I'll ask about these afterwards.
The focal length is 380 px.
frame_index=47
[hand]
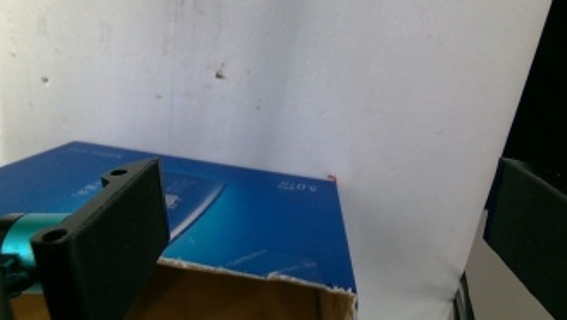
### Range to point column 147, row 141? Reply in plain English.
About 346 mm.

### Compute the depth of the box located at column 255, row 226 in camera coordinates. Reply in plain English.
I'd say 237 mm.

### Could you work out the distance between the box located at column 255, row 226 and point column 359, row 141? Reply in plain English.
Around 142 mm.

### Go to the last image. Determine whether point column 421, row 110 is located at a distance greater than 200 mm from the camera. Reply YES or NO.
YES

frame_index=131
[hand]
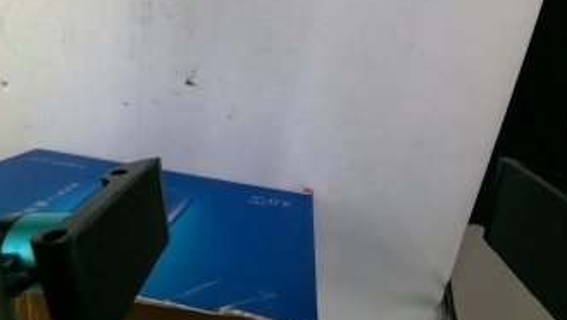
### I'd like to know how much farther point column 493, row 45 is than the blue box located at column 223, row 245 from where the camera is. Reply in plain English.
61 mm farther.

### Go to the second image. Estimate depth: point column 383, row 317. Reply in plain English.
Roughly 369 mm from the viewpoint.

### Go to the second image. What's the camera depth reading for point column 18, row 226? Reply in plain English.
Estimated at 74 mm.

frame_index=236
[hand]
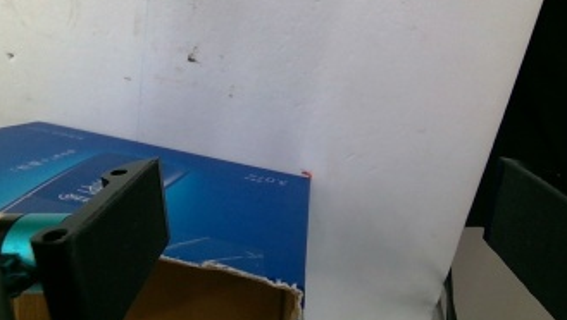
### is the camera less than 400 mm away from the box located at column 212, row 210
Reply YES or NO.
YES

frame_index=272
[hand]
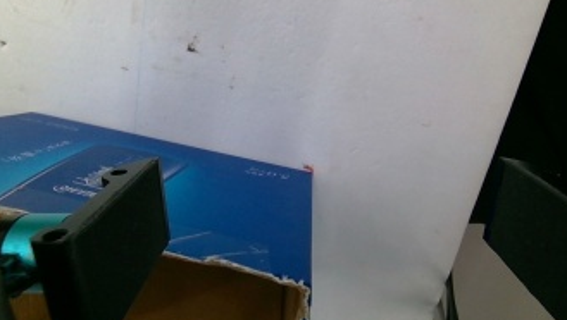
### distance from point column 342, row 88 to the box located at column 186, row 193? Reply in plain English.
It comes to 151 mm.

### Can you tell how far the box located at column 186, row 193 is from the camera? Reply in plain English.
222 mm or so.

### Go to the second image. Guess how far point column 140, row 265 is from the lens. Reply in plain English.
Looks like 89 mm.

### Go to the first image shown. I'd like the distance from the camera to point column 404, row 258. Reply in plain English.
Close to 368 mm.

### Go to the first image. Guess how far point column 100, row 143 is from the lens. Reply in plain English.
Depth: 349 mm.

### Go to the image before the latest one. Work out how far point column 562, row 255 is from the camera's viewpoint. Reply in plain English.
75 mm from the camera.

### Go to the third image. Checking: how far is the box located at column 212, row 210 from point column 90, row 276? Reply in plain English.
About 155 mm.

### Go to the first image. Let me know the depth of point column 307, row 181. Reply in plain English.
Approximately 335 mm.

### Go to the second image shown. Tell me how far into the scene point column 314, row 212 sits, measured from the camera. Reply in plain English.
Somewhere near 336 mm.

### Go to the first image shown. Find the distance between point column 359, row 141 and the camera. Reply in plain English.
It's roughly 335 mm from the lens.

